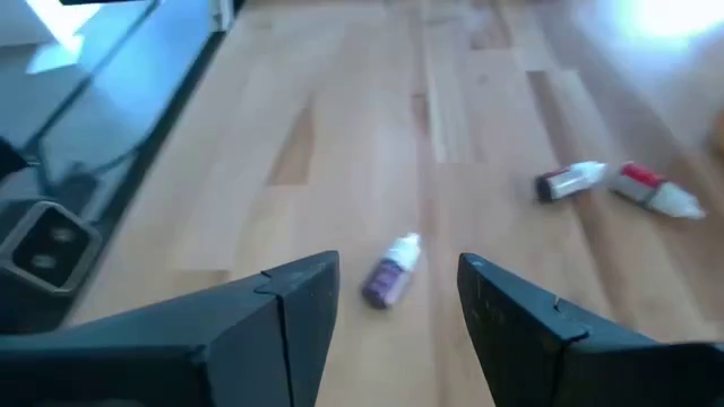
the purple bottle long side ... 5.1 cm
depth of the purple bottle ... 20.1 cm
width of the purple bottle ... 1.9 cm
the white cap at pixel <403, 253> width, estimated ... 1.7 cm
